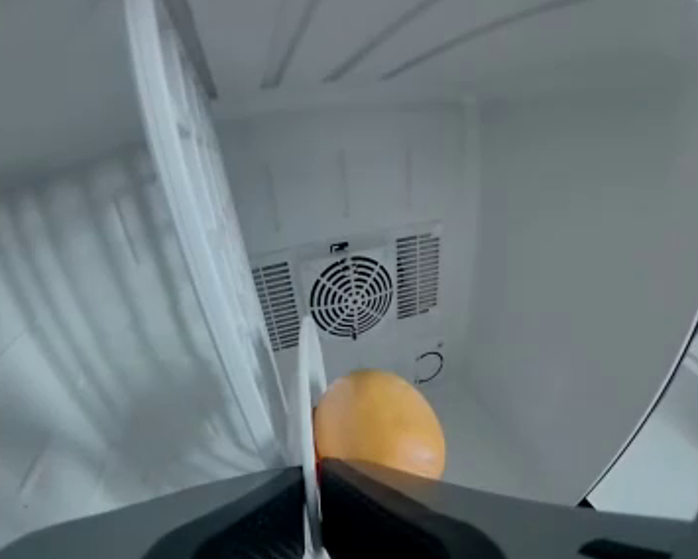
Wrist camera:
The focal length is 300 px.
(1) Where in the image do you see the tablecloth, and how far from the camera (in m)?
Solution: This photo doesn't show any tablecloth.
(2) At which pixel can you see the round fan vent, and how far away, in m?
Solution: <349, 294>, 0.262 m
